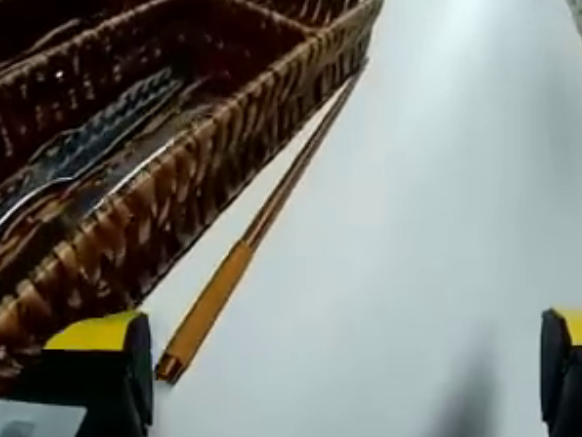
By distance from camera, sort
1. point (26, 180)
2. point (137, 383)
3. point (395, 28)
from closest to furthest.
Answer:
point (137, 383) → point (26, 180) → point (395, 28)

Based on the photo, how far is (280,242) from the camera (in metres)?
0.173

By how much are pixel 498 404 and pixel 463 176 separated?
5.00 inches

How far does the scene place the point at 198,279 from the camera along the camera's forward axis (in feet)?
0.512

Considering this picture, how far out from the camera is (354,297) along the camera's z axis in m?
0.163

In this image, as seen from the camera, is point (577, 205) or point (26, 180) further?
point (577, 205)

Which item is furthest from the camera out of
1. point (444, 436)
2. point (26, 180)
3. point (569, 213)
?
point (569, 213)

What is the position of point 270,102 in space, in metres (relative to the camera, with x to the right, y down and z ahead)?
(-0.009, -0.046, 0.162)

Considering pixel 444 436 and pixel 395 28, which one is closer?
pixel 444 436

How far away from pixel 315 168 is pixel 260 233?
0.048m

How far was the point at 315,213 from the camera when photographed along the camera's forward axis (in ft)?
0.605

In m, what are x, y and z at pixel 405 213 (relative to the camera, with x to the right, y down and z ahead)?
(0.055, -0.002, 0.194)

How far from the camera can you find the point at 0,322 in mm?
78

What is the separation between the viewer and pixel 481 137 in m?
0.241

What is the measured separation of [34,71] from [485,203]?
0.229 meters

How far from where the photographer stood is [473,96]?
269 mm

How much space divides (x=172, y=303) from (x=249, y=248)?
38 mm

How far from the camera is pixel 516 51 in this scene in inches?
13.40

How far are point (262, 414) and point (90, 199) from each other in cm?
10.5

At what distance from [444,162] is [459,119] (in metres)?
0.049

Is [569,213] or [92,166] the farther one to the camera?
[569,213]

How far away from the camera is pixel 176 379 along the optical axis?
0.131 meters

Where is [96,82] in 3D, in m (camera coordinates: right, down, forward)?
(-0.096, -0.061, 0.177)
